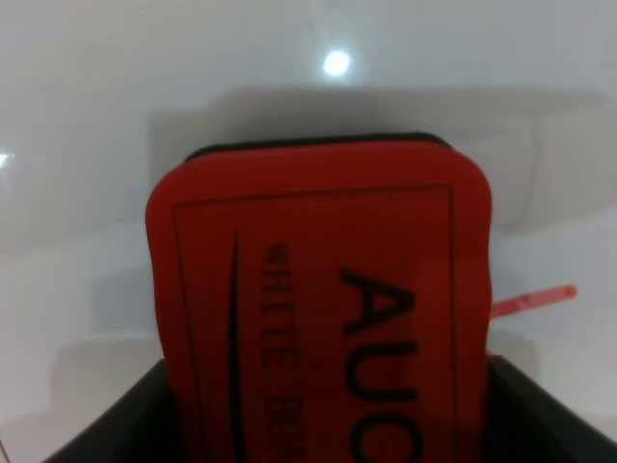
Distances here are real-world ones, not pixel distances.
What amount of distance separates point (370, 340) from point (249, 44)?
59 millimetres

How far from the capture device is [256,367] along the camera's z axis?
0.088 meters

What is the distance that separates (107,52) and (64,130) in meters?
0.017

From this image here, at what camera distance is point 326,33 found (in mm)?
110

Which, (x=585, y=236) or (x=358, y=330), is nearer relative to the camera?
(x=358, y=330)

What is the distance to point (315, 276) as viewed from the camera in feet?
0.282

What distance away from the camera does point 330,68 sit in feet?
0.366

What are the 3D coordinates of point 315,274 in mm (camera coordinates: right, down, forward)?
(1, 7, 86)

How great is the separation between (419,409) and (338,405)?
0.48 inches

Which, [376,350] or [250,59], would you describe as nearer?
[376,350]

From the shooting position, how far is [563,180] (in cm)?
11.8

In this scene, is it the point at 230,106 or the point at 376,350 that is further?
the point at 230,106

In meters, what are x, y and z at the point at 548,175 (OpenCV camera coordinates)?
(0.048, -0.010, 0.118)

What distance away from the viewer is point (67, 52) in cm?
11.0

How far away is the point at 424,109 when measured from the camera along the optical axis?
0.114 meters

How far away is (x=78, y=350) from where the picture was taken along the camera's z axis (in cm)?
12.4

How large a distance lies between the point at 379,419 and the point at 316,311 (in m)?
0.019

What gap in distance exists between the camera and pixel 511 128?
115mm

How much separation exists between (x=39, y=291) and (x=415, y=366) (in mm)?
78

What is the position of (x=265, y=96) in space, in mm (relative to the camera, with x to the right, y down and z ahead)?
(-8, -25, 112)

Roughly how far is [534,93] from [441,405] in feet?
0.207
